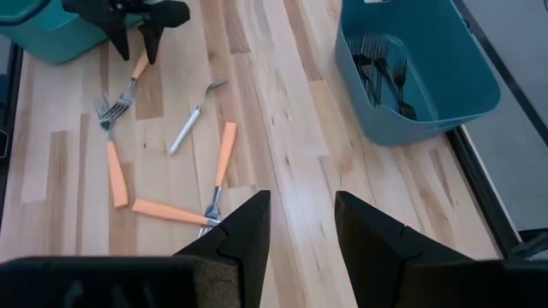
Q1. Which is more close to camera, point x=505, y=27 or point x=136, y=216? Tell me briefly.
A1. Comparing point x=505, y=27 and point x=136, y=216, the smaller distance from the camera belongs to point x=136, y=216.

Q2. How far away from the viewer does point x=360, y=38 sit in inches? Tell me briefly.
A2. The estimated depth of point x=360, y=38 from the camera is 22.0 inches.

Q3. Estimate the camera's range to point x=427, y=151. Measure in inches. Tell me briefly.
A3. The range from the camera to point x=427, y=151 is 19.3 inches.

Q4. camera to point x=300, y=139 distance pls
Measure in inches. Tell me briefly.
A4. The camera is separated from point x=300, y=139 by 18.8 inches.

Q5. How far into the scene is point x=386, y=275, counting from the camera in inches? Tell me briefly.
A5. From the lens, point x=386, y=275 is about 2.6 inches away.

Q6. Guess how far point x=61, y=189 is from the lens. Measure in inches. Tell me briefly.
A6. The camera is separated from point x=61, y=189 by 16.3 inches.

